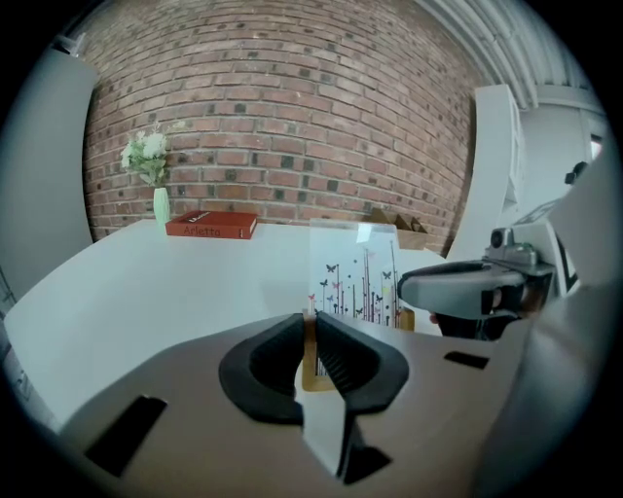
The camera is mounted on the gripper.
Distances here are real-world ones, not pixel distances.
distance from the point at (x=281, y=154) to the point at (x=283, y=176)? 3.0 inches.
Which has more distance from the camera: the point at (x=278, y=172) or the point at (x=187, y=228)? The point at (x=278, y=172).
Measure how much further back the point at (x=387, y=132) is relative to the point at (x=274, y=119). 3.4 inches.
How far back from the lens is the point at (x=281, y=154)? 17.6 inches.
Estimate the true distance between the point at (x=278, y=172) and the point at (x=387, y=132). 18.9 inches.
